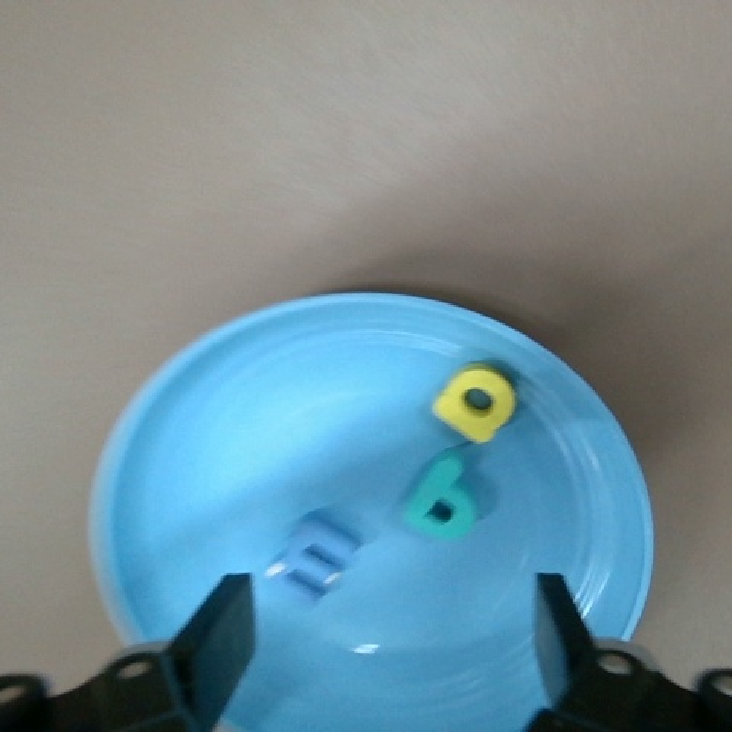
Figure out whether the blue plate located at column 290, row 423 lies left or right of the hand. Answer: Left
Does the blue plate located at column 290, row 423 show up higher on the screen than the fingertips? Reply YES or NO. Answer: YES
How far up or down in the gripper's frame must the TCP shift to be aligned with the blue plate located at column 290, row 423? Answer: Up 1.6 in
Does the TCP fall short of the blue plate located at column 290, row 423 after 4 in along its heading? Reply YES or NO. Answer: NO
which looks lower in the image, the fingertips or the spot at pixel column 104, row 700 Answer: The spot at pixel column 104, row 700
